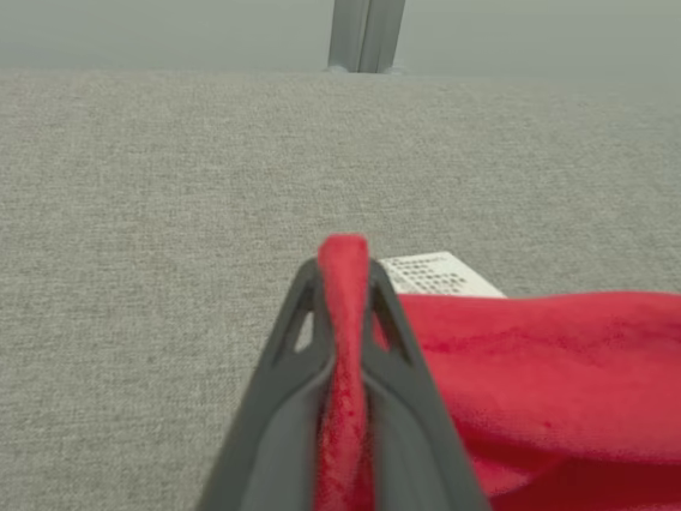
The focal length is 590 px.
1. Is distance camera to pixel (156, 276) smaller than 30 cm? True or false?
True.
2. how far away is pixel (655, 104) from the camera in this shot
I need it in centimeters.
35.9
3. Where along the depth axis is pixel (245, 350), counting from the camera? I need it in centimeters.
17.3
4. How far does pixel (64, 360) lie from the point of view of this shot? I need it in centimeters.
16.2
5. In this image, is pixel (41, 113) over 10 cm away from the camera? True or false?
True.
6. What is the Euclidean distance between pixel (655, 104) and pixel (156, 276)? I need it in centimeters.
31.8
